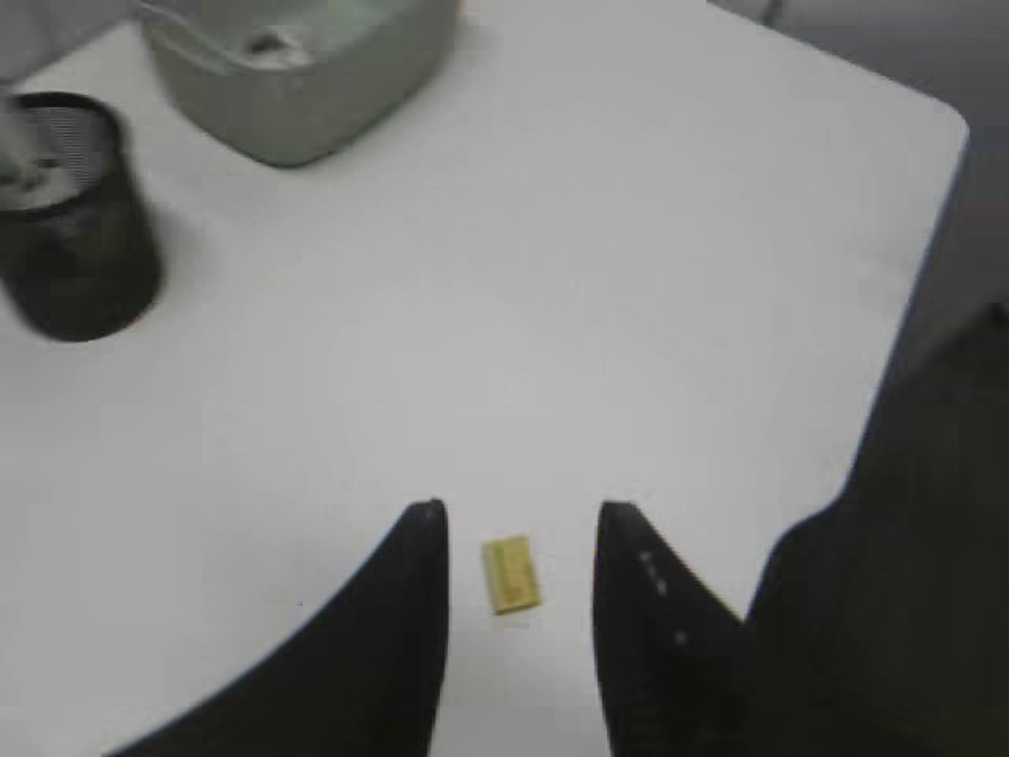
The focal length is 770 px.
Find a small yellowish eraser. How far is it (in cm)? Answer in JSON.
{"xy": [513, 582], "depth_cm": 36.9}
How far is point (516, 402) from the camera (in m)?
0.430
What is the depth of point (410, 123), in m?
0.544
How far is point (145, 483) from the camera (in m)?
0.383
